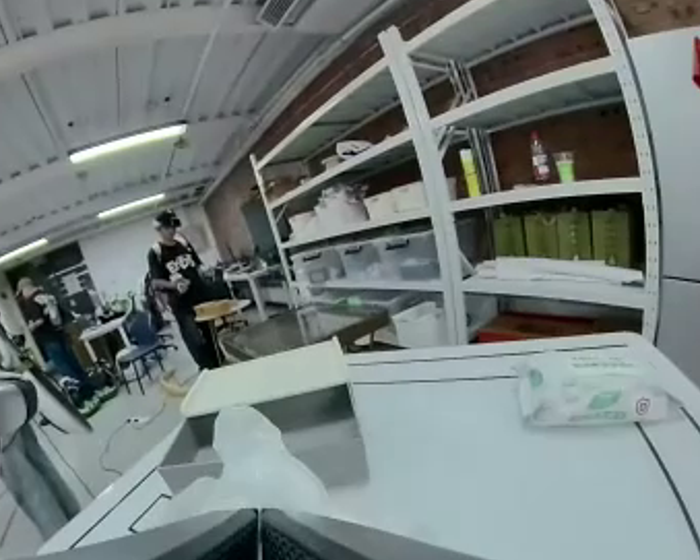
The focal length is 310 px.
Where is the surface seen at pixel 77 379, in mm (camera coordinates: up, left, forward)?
(-938, 2836, 2350)

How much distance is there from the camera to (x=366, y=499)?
0.27 meters

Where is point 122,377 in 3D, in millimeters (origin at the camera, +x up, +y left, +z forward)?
(-1011, 2509, 2746)

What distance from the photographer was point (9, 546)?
1.952 ft

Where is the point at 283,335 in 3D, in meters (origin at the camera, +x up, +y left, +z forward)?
(-0.238, 0.281, 1.317)

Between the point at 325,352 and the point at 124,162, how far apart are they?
4507 millimetres

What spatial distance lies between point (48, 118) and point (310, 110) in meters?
2.56

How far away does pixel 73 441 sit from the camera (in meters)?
1.69

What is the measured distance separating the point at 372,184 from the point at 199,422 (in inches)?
108.75

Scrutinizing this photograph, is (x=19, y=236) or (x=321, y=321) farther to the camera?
(x=19, y=236)

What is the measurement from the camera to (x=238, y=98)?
3.52 m

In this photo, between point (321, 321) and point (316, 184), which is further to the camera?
point (316, 184)

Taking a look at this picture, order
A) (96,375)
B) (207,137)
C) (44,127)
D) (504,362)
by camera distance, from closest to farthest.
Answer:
(504,362) < (44,127) < (96,375) < (207,137)

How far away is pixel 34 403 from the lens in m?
0.10

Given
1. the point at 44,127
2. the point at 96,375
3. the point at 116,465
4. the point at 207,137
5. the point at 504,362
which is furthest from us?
the point at 207,137

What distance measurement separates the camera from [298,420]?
0.40 metres

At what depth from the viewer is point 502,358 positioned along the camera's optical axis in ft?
1.68

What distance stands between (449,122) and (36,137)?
3457mm

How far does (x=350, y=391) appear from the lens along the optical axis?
0.38 metres

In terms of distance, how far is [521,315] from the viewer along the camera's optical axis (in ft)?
6.55

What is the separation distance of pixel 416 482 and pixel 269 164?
3276mm

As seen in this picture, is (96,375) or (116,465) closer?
(116,465)

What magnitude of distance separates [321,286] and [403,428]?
2.49 meters
